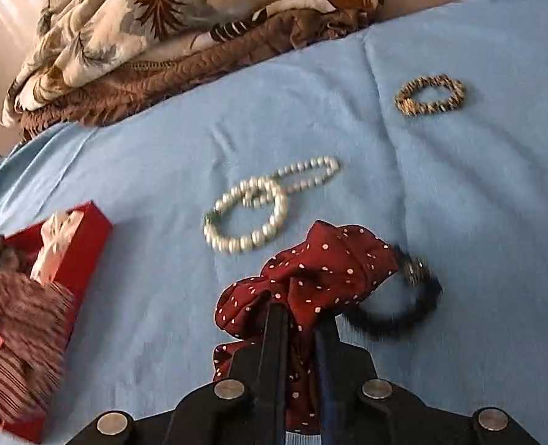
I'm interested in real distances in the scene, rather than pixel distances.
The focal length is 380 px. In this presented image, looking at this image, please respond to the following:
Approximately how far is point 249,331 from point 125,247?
0.247 m

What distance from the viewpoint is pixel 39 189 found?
565mm

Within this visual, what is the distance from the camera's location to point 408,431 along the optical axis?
6.3cm

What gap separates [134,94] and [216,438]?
616mm

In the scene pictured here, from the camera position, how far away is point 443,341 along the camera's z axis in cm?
16.2

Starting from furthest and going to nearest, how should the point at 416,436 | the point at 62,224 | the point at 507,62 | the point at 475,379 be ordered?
the point at 62,224 → the point at 507,62 → the point at 475,379 → the point at 416,436

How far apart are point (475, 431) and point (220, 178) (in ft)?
0.998

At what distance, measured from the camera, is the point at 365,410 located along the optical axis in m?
0.074

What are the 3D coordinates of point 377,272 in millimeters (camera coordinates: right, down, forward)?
(35, 17, 123)

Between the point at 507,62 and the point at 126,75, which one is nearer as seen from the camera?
the point at 507,62

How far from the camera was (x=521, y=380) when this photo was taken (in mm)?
130

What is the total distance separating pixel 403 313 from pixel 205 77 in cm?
48.1

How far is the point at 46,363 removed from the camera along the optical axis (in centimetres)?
24.2

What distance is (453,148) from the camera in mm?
243

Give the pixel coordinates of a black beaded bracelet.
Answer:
(402, 302)

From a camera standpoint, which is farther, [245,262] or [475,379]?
[245,262]

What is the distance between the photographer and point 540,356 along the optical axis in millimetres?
132

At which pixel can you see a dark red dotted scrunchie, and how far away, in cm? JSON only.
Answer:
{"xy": [313, 277], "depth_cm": 11.9}

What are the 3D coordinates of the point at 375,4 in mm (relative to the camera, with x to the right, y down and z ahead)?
(137, -302, 447)
